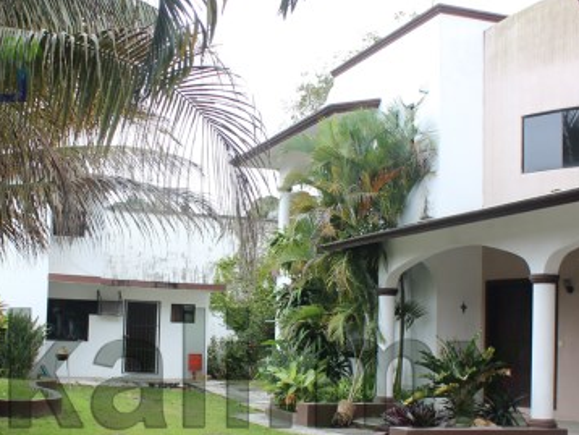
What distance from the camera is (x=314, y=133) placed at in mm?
16826

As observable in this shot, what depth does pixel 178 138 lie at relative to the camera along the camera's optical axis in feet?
18.5

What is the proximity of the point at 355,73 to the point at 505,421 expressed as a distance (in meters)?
9.52

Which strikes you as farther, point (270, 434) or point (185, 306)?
point (185, 306)

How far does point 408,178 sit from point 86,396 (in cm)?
777

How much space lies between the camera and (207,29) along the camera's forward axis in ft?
14.1

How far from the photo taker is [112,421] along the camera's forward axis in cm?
1299

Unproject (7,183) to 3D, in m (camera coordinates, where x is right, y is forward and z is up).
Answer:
(-3.28, 9.47, 0.40)

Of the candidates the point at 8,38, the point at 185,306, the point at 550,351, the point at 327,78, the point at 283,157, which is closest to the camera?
the point at 8,38

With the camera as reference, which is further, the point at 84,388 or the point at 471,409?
the point at 84,388

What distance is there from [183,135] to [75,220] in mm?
5307

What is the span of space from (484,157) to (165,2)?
12543mm

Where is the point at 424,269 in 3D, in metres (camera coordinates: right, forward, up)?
(2.46, 15.45, -0.96)

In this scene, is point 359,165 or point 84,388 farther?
point 84,388

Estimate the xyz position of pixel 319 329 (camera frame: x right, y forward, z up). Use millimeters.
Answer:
(544, 15196, -2046)

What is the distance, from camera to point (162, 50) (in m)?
4.42

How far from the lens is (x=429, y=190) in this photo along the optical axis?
51.8 feet

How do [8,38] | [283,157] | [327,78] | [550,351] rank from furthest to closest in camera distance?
1. [327,78]
2. [283,157]
3. [550,351]
4. [8,38]

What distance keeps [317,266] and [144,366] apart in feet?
29.9

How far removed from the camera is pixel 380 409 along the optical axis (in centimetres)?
1392

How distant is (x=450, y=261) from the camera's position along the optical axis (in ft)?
50.4

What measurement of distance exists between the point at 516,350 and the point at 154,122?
35.5 feet

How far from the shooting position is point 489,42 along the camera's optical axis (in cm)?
1624
